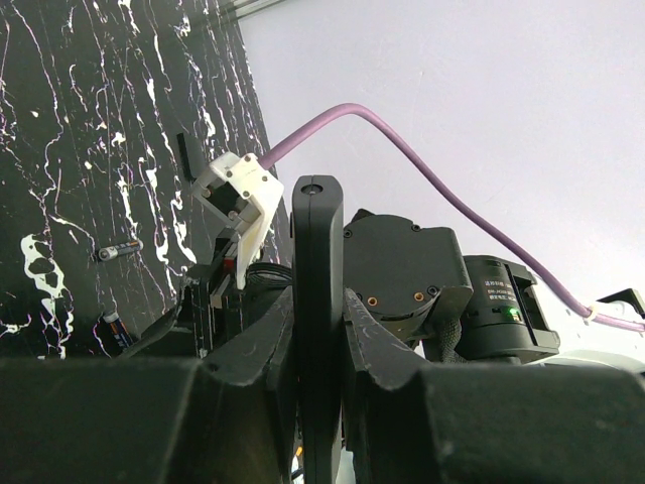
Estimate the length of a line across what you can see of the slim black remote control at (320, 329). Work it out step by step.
True size: about 1.2 cm
Edge pixels: (295, 329), (342, 329)
Size in pixels = 342 - 295 = 47 px
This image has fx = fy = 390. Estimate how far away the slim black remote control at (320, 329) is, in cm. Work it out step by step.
Depth = focal length * true size / size in pixels = 390 * 1.2 / 47 = 10.0 cm
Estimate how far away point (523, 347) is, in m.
0.23
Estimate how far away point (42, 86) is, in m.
0.28
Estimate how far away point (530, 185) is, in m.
0.77
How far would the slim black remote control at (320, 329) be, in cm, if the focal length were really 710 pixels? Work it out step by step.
Depth = focal length * true size / size in pixels = 710 * 1.2 / 47 = 18.1 cm
